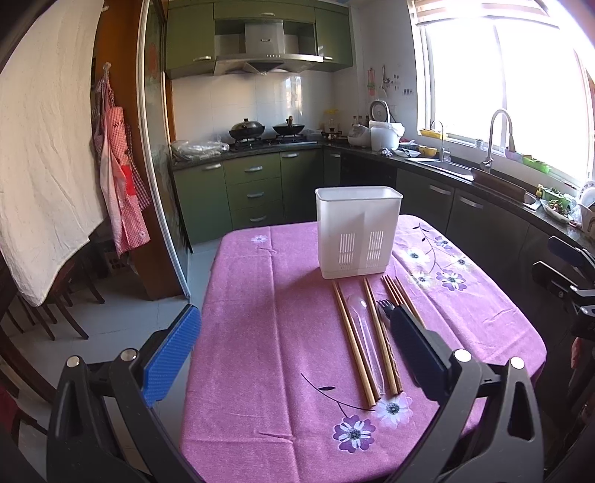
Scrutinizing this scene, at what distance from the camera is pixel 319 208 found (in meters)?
0.359

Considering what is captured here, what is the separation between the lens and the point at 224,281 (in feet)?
1.416

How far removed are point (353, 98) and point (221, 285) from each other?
2.276 m

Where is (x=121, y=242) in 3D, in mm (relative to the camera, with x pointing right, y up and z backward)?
(-903, 9, -940)

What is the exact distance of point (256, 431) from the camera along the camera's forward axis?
0.189 meters

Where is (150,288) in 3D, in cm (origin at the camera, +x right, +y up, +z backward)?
(-98.0, -30.3, -131.1)

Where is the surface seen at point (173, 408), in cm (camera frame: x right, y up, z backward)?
(-55.3, -75.1, -72.6)

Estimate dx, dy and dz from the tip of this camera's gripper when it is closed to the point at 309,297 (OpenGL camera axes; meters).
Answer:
(0.026, -0.057, -0.254)

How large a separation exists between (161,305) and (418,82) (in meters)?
2.532

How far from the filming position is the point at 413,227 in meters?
0.589

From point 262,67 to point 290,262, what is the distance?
2004 millimetres

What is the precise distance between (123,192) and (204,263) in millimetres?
970

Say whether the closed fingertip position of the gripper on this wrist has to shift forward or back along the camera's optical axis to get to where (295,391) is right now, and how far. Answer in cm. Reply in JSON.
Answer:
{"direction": "forward", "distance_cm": 10.6}

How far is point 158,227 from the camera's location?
112.2 cm

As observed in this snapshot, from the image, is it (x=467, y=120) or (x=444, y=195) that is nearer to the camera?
(x=444, y=195)

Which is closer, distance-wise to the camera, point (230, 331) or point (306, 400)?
point (306, 400)

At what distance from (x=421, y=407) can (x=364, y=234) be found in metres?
0.284

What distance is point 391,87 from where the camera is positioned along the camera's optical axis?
1516 millimetres

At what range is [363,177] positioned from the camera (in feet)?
4.853

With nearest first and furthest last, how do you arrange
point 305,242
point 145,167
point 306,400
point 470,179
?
point 306,400, point 305,242, point 470,179, point 145,167

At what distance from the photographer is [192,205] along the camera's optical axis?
1711 mm

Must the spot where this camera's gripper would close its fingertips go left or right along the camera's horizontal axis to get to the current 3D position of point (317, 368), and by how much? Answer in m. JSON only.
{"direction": "right", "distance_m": 0.029}

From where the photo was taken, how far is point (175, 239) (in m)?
1.405

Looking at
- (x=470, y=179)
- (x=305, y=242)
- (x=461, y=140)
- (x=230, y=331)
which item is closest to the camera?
(x=230, y=331)

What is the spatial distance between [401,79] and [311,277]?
1922mm

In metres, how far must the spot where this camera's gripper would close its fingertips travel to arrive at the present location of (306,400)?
0.179
